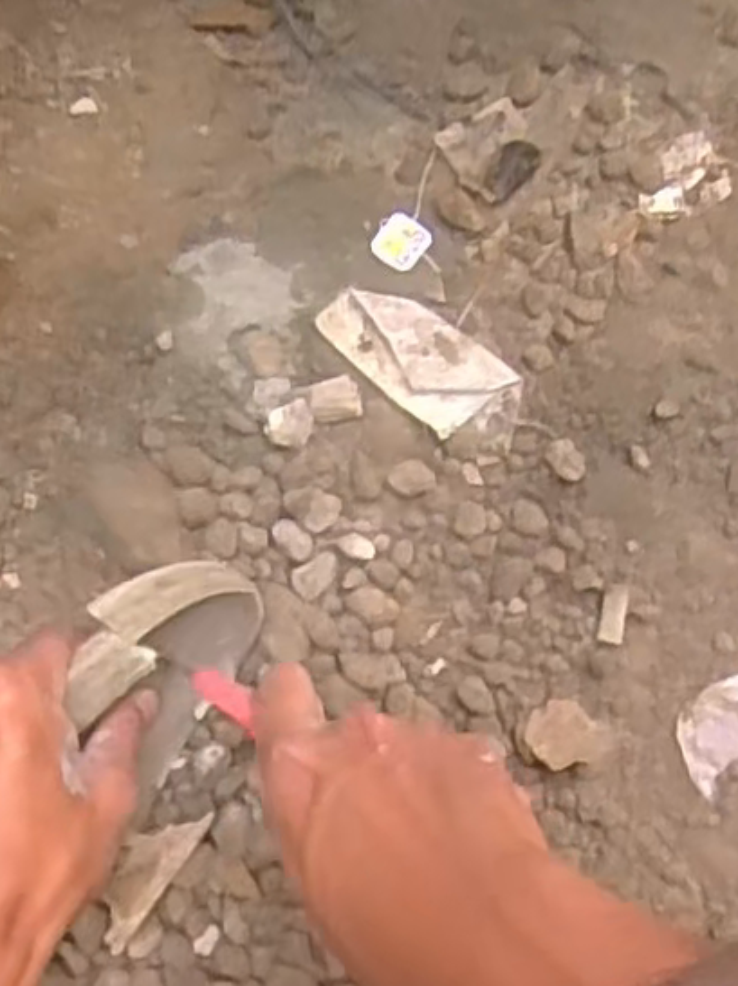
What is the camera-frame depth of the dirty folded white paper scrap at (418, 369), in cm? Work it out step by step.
Edge pixels: (330, 301), (511, 441)
True size parallel to the image plane ≈ 10.7 cm
Size in pixels = √((511 - 330)² + (441 - 301)²) = 229 px
Focal length ≈ 1190 px
Depth = focal length · true size / size in pixels = 1190 · 10.7 / 229 = 55.6 cm
